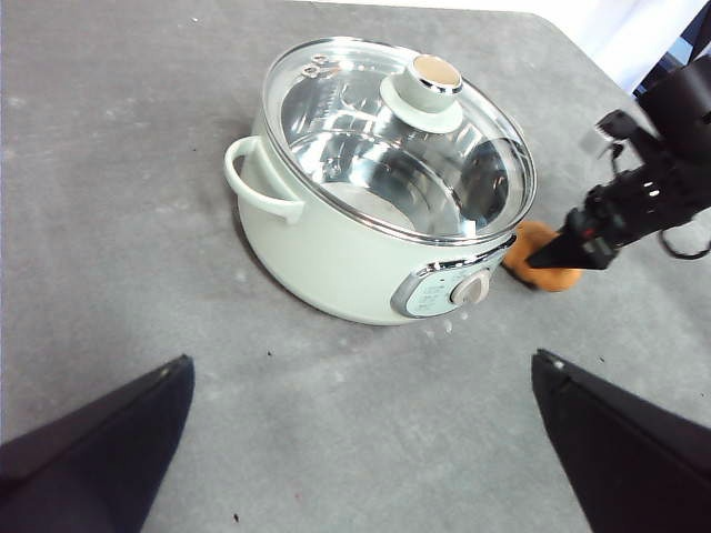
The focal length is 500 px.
Question: If the camera image is displayed rotated a half-turn, which side, left or right, would the orange-brown potato be on relative to the lid?
Answer: left

Question: Would pushing the orange-brown potato toward the gripper mean moving it rightward in the camera's view?
Answer: no

